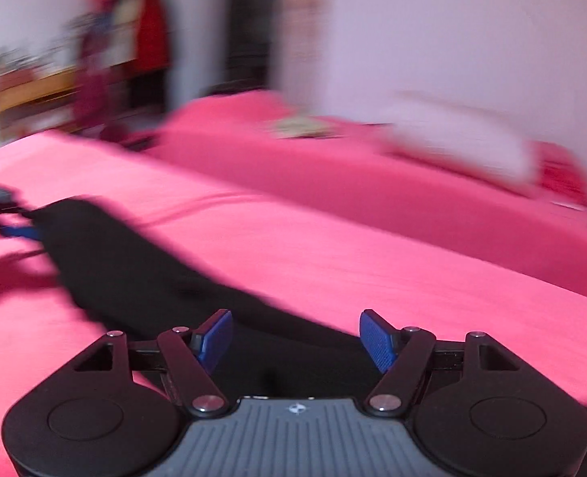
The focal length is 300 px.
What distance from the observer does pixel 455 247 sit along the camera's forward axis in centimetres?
74.4

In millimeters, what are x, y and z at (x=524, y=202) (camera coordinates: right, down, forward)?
(650, -103, 665)

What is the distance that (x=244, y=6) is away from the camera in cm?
165.9

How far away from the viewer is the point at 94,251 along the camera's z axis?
31.1 centimetres

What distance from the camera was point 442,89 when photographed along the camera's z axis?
1168 millimetres

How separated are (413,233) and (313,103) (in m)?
1.081

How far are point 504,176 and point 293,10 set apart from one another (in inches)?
55.11

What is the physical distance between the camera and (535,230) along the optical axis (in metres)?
0.613

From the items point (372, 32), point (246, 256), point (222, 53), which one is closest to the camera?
point (246, 256)

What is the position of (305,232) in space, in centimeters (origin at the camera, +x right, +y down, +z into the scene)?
(1.5, -0.8, 39.2)

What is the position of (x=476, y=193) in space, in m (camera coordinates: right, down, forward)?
(0.478, -0.118, 0.684)

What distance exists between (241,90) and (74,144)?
83.8cm

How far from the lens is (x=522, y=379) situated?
0.173 feet

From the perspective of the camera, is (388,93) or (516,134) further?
(388,93)

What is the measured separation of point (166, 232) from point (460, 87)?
138.1 cm

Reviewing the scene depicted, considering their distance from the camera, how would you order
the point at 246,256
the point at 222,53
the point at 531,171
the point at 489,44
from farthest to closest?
the point at 222,53
the point at 489,44
the point at 531,171
the point at 246,256

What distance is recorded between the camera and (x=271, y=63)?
175.9 centimetres

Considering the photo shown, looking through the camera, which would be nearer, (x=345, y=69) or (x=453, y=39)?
(x=453, y=39)

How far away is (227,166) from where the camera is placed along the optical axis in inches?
40.95

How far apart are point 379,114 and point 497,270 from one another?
1.272m

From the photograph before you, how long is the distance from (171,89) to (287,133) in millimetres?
1495

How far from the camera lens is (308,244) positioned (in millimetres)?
369

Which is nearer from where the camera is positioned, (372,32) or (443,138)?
(443,138)
